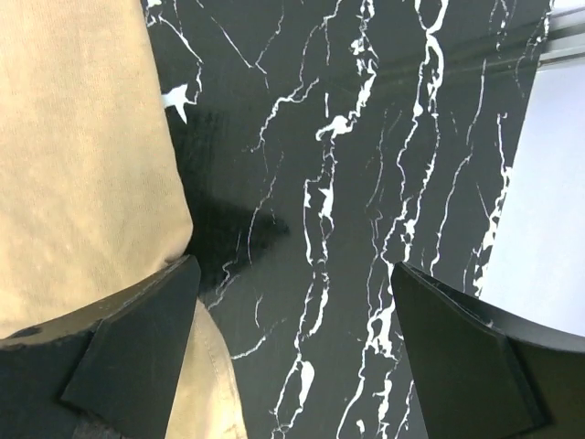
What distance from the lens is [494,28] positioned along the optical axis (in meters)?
0.228

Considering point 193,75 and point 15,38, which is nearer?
point 15,38

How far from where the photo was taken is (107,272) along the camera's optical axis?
0.137m

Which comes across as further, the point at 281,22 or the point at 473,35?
the point at 473,35

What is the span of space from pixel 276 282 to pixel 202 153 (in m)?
0.072

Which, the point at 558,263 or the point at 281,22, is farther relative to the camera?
the point at 558,263

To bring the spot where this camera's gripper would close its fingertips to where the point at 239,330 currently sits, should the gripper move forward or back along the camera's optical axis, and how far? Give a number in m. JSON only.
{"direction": "forward", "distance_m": 0.024}

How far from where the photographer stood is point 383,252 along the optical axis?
8.39 inches

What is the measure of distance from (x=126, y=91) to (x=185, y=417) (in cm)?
13.6

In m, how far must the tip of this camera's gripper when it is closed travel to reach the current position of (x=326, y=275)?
0.050

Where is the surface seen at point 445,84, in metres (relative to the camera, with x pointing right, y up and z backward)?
(0.090, 0.084, -0.214)

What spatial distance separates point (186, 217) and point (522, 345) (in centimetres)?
12.2

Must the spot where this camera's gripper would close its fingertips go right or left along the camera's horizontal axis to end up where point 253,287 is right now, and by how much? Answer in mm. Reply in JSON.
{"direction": "left", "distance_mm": 19}

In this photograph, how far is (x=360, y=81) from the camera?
0.183 meters

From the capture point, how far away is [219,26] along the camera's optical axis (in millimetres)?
144

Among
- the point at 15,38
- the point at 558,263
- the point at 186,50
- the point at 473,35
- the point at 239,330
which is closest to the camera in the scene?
the point at 15,38

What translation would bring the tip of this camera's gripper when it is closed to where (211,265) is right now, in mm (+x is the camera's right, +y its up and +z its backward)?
(-36, 1, -11)

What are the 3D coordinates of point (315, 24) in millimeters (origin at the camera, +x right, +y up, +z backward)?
(9, 92, -165)

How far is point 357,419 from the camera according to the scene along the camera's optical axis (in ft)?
0.752

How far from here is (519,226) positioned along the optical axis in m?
0.293

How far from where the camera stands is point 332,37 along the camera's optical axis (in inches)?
6.70

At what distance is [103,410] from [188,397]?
0.083 metres

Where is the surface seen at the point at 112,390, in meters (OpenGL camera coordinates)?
(-0.042, -0.038, -0.081)

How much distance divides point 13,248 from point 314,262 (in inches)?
5.01

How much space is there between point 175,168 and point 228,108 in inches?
1.36

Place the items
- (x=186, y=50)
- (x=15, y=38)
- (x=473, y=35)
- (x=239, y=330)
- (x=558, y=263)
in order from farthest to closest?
(x=558, y=263), (x=473, y=35), (x=239, y=330), (x=186, y=50), (x=15, y=38)

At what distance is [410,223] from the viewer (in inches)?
8.68
